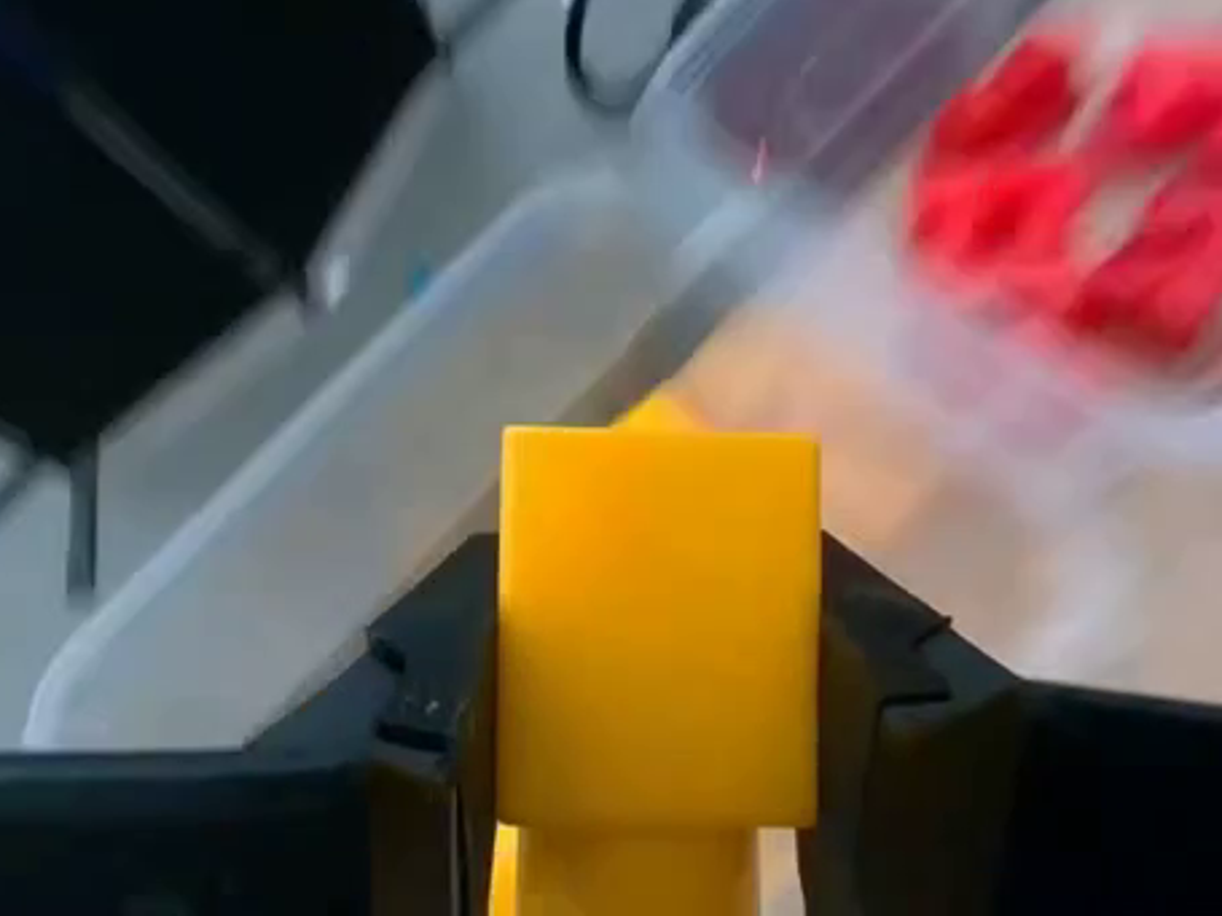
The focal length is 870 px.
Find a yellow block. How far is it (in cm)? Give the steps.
Pixel: (656, 522)
Opposite edges: (654, 825), (661, 433)
Size in pixels = √((661 − 654)² + (825 − 433)²) = 392 px
True size ≈ 3.8 cm
Depth = focal length × true size / size in pixels = 870 × 3.8 / 392 = 8.4 cm
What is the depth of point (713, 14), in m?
0.267
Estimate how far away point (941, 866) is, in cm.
5.5
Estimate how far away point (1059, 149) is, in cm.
36.2
